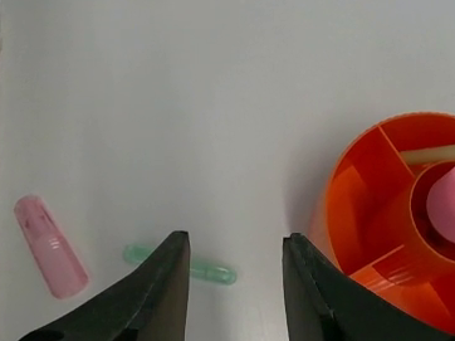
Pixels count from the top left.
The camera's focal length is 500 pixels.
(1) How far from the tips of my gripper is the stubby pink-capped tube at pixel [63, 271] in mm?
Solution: 255
